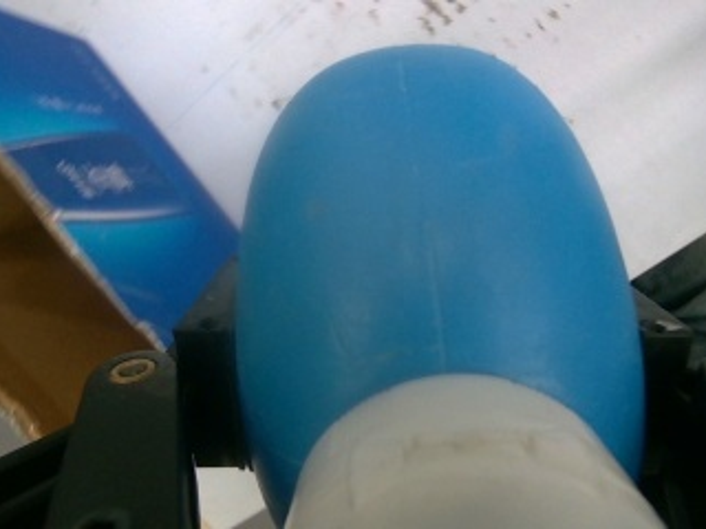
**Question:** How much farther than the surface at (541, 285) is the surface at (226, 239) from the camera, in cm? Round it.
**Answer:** 28

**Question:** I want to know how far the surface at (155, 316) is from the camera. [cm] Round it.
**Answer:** 23

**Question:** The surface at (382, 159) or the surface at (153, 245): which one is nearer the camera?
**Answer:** surface at (382, 159)

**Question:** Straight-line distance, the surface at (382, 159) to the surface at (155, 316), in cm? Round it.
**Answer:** 19

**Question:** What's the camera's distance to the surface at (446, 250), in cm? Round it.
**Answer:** 7

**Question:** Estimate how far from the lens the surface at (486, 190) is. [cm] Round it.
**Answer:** 7

